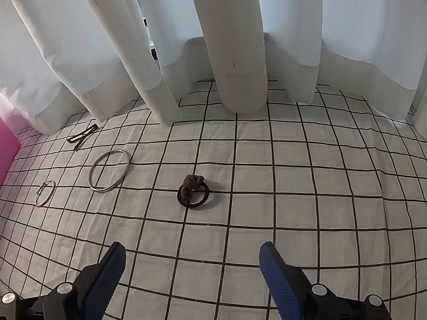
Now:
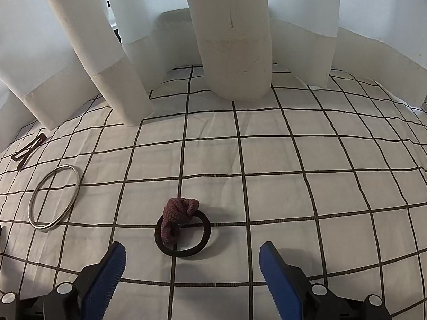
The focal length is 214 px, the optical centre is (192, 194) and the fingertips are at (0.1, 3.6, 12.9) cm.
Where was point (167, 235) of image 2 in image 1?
[184, 195]
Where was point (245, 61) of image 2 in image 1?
[243, 88]
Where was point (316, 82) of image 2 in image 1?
[302, 99]
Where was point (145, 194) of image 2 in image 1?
[173, 172]
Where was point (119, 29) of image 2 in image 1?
[157, 52]
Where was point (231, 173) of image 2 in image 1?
[226, 163]
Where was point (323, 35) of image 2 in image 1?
[306, 65]
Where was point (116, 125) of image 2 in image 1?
[155, 124]
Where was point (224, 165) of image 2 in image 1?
[223, 157]
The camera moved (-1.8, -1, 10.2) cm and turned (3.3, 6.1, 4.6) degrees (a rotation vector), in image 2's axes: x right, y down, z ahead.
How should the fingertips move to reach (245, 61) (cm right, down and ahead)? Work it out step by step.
In image 1: (243, 88)
Lens distortion: too large to triangulate
Depth ≈ 15.9 cm
Right of the camera ≈ 4.7 cm
Down from the camera ≈ -11.9 cm
From the fingertips = (right, down, depth) - fingertips = (4.7, -11.9, 15.9) - (0.1, 3.6, 12.9) = (4.6, -15.5, 3.0) cm
Between the fingers? no
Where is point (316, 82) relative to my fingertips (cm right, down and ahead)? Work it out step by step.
In image 1: (302, 99)
Lens distortion: too large to triangulate
Depth ≈ 19.2 cm
Right of the camera ≈ 14.4 cm
Down from the camera ≈ -13.1 cm
From the fingertips = (right, down, depth) - fingertips = (14.4, -13.1, 19.2) - (0.1, 3.6, 12.9) = (14.3, -16.7, 6.3) cm
Between the fingers? no
